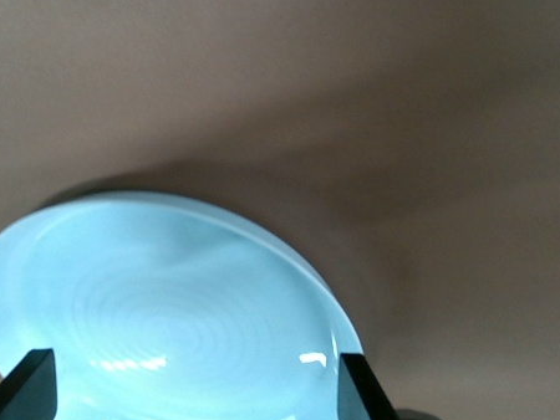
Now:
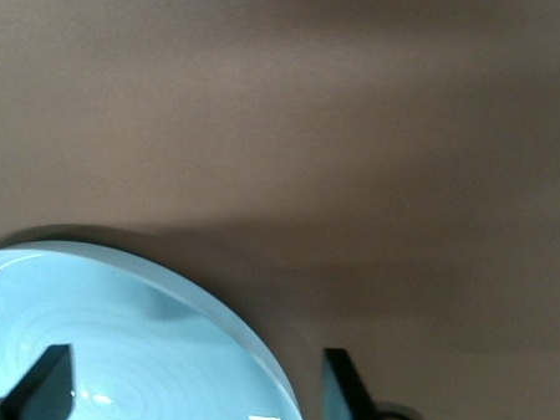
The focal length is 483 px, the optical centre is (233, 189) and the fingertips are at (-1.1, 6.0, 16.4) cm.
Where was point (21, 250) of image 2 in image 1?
[53, 212]
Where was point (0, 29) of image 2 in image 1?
out of view
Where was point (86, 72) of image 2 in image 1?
[84, 28]
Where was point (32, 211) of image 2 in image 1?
[60, 173]
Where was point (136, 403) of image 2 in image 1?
[191, 337]
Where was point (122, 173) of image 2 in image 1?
[135, 116]
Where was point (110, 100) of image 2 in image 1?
[111, 49]
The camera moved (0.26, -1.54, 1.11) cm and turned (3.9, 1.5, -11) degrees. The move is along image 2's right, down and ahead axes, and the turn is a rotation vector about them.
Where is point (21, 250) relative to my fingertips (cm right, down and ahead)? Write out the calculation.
In image 1: (53, 212)
Lens distortion: small
With the camera's turn undone = (53, 212) rotated by (-3.9, -1.5, 11) degrees = (34, 209)
Shift in y = 209 − 250 = -41 px
Pixels from centre = 209 − 189 = 20 px
Depth = (focal length × move down − pixels from centre × move ahead) ÷ shift = (483 × (-1.54) − 20 × 1.11) ÷ (-41) = (-743.82 − 22.2) ÷ (-41) = -766.02 ÷ (-41) = 18.7 cm
Right of the camera = (x − centre x) × depth ÷ focal length = (21 − 233) × 18.7 ÷ 483 = -8.2 cm
Down from the camera = (y − centre y) × depth ÷ focal length = (250 − 189) × 18.7 ÷ 483 = 2.4 cm
Offset = (right, down, depth) − fingertips = (-8.2, 2.4, 18.7) − (-1.1, 6.0, 16.4) = (-7.1, -3.6, 2.3) cm
Between the fingers? no
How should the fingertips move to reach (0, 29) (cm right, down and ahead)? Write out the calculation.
In image 1: out of view, so can't triangulate
Estimated depth ≈ 15.4 cm
Right of the camera = (x − centre x) × depth ÷ focal length = (0 − 233) × 15.4 ÷ 483 = -7.4 cm
Down from the camera = (y − centre y) × depth ÷ focal length = (29 − 189) × 15.4 ÷ 483 = -5.1 cm
Offset = (right, down, depth) − fingertips = (-7.4, -5.1, 15.4) − (-1.1, 6.0, 16.4) = (-6.3, -11.1, -1.0) cm
Between the fingers? no
